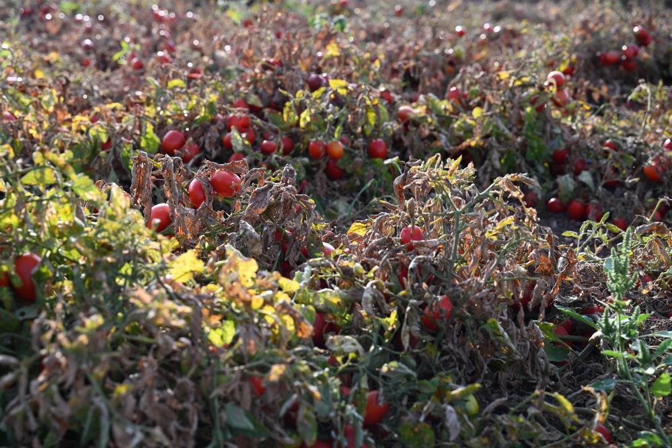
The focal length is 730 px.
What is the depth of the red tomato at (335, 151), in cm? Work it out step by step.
Edges: (335, 140), (335, 160)
True size ≈ 8.5 cm
Apparent size = 160 − 140 = 20 px
Distance from the camera = focal length × true size ÷ apparent size = 730 × 8.5 ÷ 20 = 310.2 cm
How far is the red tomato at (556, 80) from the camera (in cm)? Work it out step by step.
Edges: (546, 79), (566, 79)
True size ≈ 10.2 cm
Apparent size = 566 − 546 = 20 px
Distance from the camera = focal length × true size ÷ apparent size = 730 × 10.2 ÷ 20 = 372.3 cm
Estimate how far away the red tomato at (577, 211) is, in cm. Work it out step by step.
Edges: (576, 199), (576, 220)
True size ≈ 9.9 cm
Apparent size = 220 − 199 = 21 px
Distance from the camera = focal length × true size ÷ apparent size = 730 × 9.9 ÷ 21 = 344.1 cm
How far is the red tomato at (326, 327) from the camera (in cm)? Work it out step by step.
Edges: (315, 313), (338, 333)
True size ≈ 7.9 cm
Apparent size = √((338 − 315)² + (333 − 313)²) = 30 px
Distance from the camera = focal length × true size ÷ apparent size = 730 × 7.9 ÷ 30 = 192.2 cm
